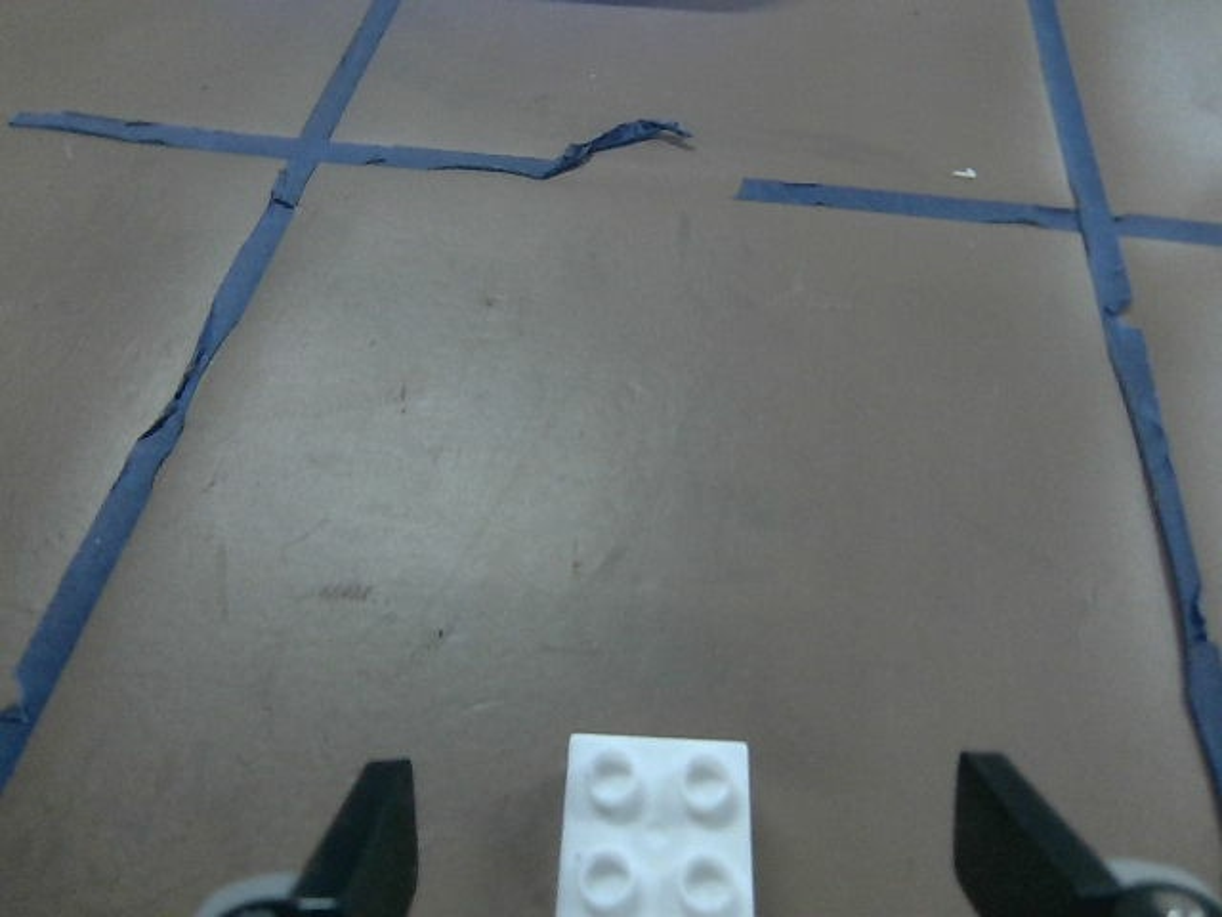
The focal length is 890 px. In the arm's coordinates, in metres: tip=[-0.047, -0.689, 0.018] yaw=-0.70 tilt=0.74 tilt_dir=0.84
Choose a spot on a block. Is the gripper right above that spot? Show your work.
Block: pixel (655, 853)
Where the gripper would land: (680, 778)
Gap right in the image: about -0.006 m
Gap up in the image: about -0.014 m
Image right, in the arm's axes = (cos(yaw), sin(yaw)) = (cos(-0.70), sin(-0.70)) = (0.765, -0.644)
Image up, in the arm's axes = (-sin(yaw), cos(yaw)) = (0.644, 0.765)
Move = gap right * image right + gap up * image up = -0.006 * (0.765, -0.644) + (-0.014) * (0.644, 0.765) = (-0.014, -0.007) m
New position = tip + move = (-0.047, -0.689) + (-0.014, -0.007) = (-0.061, -0.696) m
Distance to move = sqrt((-0.014)^2 + (-0.007)^2) = 0.016 m
Lined up (within 0.02 m)? 0.016 < 0.02, so yes
